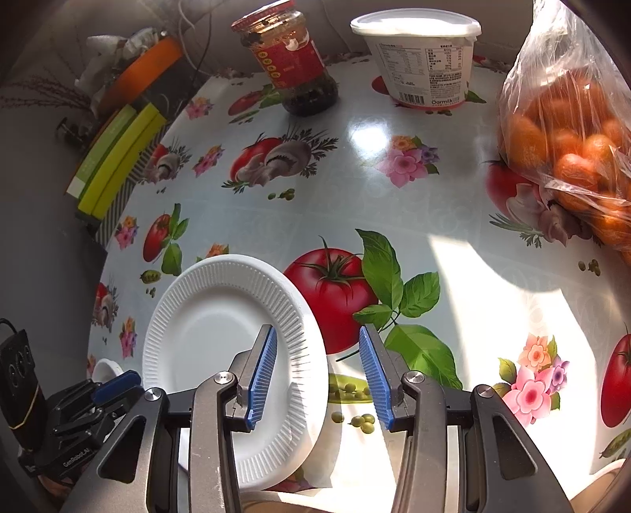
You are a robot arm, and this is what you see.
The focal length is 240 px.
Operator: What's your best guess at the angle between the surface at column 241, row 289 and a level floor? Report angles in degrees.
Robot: approximately 24°
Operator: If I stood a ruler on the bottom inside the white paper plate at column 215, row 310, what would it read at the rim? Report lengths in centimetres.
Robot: approximately 1.5 centimetres
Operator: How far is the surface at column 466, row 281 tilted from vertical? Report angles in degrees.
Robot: approximately 90°
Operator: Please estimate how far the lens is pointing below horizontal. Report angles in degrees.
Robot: approximately 58°
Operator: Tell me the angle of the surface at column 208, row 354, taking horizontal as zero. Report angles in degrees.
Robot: approximately 1°
